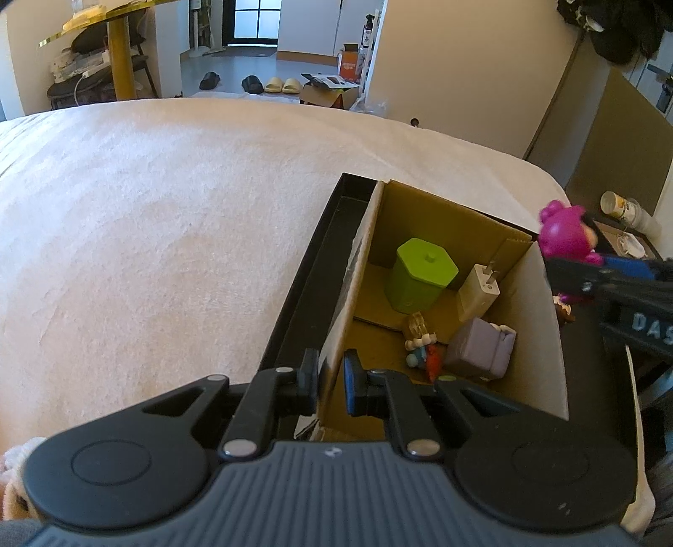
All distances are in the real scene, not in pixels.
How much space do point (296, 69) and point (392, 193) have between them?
2.132m

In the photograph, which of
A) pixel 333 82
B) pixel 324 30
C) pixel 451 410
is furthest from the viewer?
pixel 324 30

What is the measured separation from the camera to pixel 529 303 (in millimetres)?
200

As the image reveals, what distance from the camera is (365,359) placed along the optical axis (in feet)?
0.714

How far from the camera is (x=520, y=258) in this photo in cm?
22.7

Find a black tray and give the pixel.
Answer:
(311, 269)

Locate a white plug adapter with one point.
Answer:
(478, 293)

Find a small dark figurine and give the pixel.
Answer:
[564, 309]

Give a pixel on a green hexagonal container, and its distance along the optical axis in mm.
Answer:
[423, 274], 219 mm

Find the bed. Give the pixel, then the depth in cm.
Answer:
(168,219), 29.0 cm

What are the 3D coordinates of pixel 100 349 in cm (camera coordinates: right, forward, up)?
(-18.2, 19.3, -5.4)

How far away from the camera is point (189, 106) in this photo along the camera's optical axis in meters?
0.465

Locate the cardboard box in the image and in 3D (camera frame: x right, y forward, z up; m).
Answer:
(425, 219), at (0.072, 0.232, 0.048)

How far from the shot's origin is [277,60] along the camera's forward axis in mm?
1920

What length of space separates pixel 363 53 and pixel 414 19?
55.8 cm

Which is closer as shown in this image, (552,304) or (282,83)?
(552,304)

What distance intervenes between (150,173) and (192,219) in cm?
12.6

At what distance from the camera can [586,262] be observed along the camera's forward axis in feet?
0.375

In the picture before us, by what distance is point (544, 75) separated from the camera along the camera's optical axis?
0.907m

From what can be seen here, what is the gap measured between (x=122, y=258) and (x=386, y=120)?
462 mm

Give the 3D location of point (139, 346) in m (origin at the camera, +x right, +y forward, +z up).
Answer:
(-0.147, 0.203, -0.049)

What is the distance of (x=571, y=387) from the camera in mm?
229

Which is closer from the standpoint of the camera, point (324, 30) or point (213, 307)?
point (213, 307)
